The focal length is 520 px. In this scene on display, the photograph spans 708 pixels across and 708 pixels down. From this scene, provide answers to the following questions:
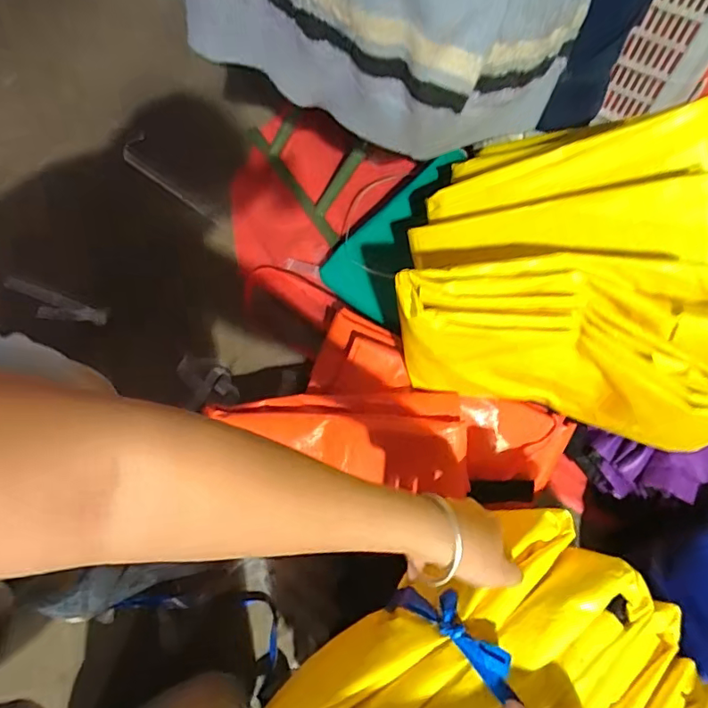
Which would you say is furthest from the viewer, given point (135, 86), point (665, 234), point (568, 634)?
point (135, 86)

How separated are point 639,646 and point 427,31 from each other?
1.842ft

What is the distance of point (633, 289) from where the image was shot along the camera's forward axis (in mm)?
461

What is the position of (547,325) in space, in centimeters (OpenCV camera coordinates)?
(17.1, -2.5, 45.9)

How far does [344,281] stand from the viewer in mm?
777

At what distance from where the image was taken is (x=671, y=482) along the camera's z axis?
583 millimetres

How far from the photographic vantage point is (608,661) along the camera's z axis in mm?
399

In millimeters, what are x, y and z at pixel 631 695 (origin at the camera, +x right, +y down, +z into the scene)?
(217, 266, 404)

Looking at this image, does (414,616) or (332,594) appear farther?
(332,594)

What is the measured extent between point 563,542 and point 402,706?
18.2 cm

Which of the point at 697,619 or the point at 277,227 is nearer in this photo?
the point at 697,619

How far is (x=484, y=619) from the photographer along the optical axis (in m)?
0.403

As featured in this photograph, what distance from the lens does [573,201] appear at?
545mm

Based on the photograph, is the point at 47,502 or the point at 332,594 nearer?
the point at 47,502

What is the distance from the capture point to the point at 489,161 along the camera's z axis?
0.680m

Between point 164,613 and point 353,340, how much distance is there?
0.408m

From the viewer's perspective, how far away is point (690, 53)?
0.787 meters

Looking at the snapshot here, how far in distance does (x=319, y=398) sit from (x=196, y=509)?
1.246ft

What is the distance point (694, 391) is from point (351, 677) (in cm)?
34.5

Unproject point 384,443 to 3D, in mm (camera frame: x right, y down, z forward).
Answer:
(35, 102, 592)

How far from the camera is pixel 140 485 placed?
246 millimetres

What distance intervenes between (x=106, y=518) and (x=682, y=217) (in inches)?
21.11

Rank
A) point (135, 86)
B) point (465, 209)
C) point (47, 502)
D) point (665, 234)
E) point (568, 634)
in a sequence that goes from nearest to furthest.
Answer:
point (47, 502) < point (568, 634) < point (665, 234) < point (465, 209) < point (135, 86)
